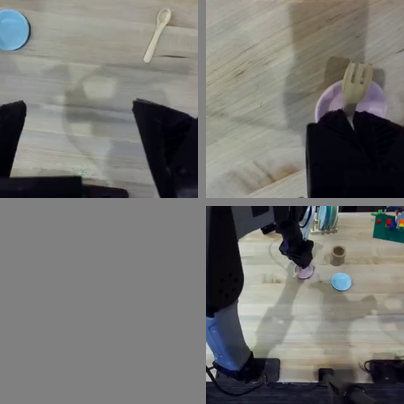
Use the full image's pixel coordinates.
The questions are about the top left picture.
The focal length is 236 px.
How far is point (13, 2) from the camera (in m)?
0.464
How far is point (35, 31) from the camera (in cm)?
46.6
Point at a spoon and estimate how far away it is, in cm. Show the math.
Pixel: (157, 34)
Endpoints: (148, 62), (166, 8)
Apparent size = sqrt((166 - 148)^2 + (62 - 8)^2) = 57 px
True size ≈ 11.0 cm
Depth = focal length * true size / apparent size = 236 * 11.0 / 57 = 45.5 cm
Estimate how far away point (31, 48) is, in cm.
46.8
